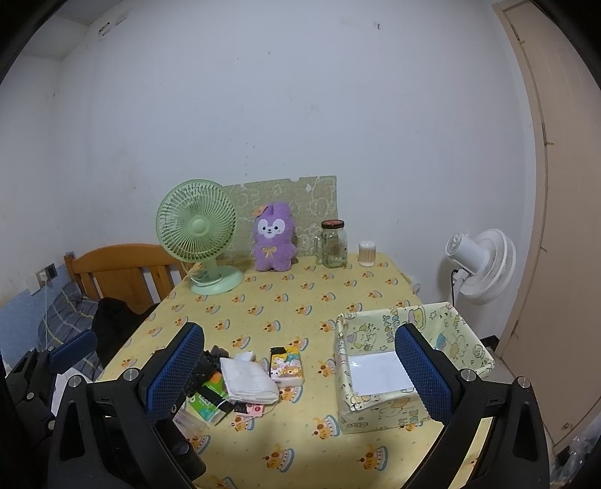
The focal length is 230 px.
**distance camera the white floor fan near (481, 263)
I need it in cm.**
61.6 centimetres

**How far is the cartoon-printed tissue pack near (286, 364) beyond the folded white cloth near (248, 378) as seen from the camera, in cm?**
5.4 centimetres

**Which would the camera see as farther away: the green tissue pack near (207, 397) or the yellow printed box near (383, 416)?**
the green tissue pack

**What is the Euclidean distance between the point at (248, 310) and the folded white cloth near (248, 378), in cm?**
26.0 centimetres

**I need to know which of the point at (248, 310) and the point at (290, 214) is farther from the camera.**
the point at (290, 214)

